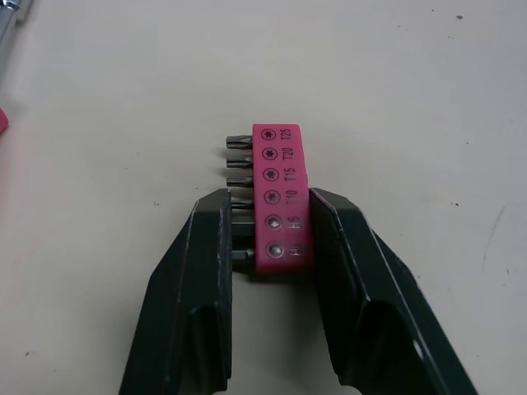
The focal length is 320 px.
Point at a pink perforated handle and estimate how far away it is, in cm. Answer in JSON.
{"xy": [284, 248], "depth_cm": 8.4}
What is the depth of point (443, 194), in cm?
10.7
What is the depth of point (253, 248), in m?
0.089
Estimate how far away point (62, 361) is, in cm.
8.3
